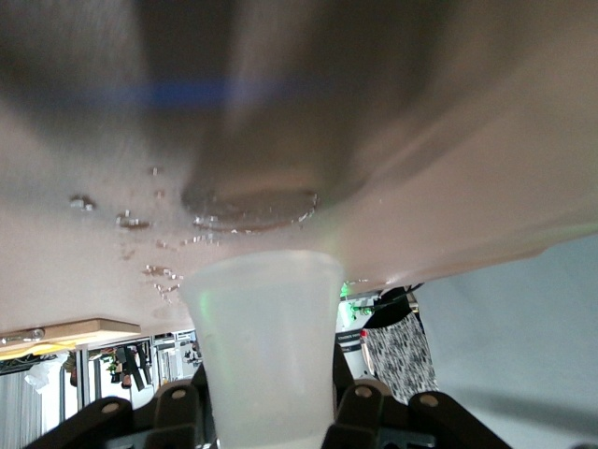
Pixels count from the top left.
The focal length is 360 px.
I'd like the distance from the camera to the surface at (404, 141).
110 mm, roughly.
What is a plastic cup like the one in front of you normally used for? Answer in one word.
Drinking
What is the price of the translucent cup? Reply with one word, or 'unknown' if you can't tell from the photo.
Unknown
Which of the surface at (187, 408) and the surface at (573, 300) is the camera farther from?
Looks like the surface at (573, 300).
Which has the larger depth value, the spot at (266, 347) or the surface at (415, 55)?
Looks like the spot at (266, 347).
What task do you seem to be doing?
I seem to be handling a translucent cup at a surface with some liquid spilled on it.
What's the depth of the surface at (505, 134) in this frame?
Close to 117 mm.
